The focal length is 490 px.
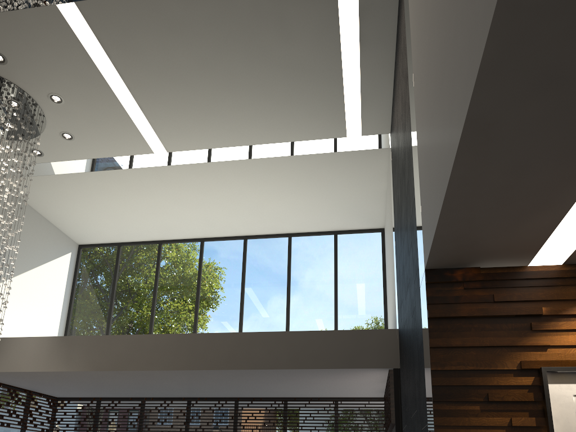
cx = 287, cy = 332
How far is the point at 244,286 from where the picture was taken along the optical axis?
908 centimetres

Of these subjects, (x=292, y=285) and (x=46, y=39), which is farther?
(x=292, y=285)

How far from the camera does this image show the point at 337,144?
6718mm

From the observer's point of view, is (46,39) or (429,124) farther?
(46,39)

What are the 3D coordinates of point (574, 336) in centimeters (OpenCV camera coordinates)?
(167, 2, 282)

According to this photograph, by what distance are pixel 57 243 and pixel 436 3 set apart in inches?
336

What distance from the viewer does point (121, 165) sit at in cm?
730

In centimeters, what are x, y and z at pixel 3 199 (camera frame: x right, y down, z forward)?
(-461, -215, 785)

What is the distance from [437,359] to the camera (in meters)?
2.91

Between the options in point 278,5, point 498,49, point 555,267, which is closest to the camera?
point 498,49

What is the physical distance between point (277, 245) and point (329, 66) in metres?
4.06

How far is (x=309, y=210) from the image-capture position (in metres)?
8.42

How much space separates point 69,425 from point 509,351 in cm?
815

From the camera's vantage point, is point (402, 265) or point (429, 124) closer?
point (429, 124)

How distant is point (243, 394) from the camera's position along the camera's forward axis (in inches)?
319

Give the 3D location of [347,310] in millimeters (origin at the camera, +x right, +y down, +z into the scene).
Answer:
(1056, -397, 8630)

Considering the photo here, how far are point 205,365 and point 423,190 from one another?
157 inches

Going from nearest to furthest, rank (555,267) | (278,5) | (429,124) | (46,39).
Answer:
(429,124), (555,267), (278,5), (46,39)

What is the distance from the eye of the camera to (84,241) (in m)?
9.74

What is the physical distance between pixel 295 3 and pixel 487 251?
351cm

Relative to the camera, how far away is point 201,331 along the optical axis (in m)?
8.96

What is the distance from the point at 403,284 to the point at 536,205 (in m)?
2.55

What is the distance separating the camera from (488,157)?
200 centimetres
